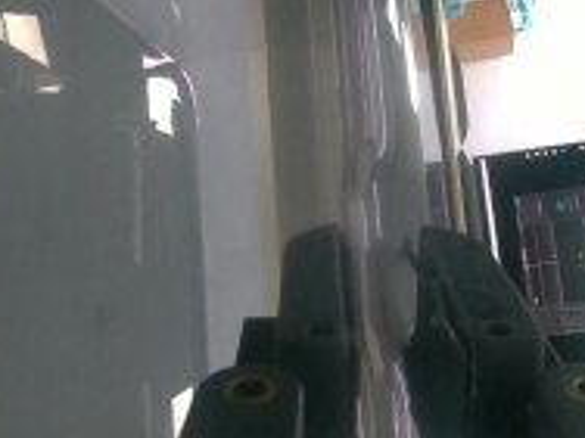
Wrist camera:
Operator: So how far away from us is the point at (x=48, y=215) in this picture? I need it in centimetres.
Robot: around 20 centimetres
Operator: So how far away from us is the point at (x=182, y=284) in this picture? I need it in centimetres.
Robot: around 28 centimetres
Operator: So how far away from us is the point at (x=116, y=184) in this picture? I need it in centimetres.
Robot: around 24 centimetres
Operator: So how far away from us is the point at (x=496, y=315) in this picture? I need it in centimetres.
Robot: around 8 centimetres
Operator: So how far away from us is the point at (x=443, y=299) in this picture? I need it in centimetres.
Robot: around 9 centimetres
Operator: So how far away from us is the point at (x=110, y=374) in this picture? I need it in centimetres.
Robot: around 22 centimetres
